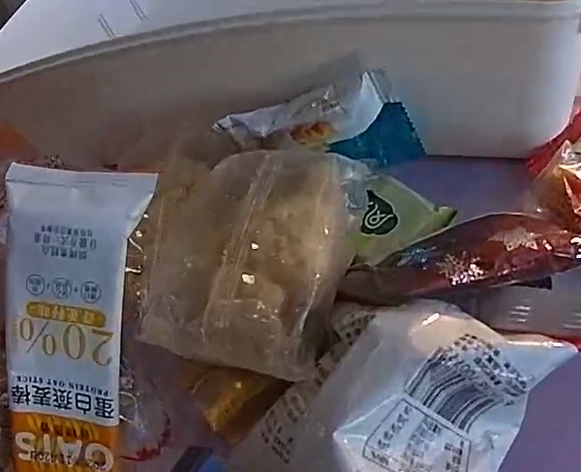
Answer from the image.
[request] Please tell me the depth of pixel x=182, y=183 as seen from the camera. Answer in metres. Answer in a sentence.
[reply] In this image, the depth of pixel x=182, y=183 is roughly 0.234 metres.
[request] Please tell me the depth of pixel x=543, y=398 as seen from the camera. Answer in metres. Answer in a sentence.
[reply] In this image, the depth of pixel x=543, y=398 is roughly 0.170 metres.
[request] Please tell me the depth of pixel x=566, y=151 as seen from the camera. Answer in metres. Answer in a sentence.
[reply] In this image, the depth of pixel x=566, y=151 is roughly 0.200 metres.
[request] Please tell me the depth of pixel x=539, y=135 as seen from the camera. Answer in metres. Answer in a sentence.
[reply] In this image, the depth of pixel x=539, y=135 is roughly 0.209 metres.
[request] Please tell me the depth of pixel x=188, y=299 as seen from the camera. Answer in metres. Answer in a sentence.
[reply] In this image, the depth of pixel x=188, y=299 is roughly 0.181 metres.
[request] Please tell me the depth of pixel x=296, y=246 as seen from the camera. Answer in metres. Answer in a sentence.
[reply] In this image, the depth of pixel x=296, y=246 is roughly 0.173 metres.
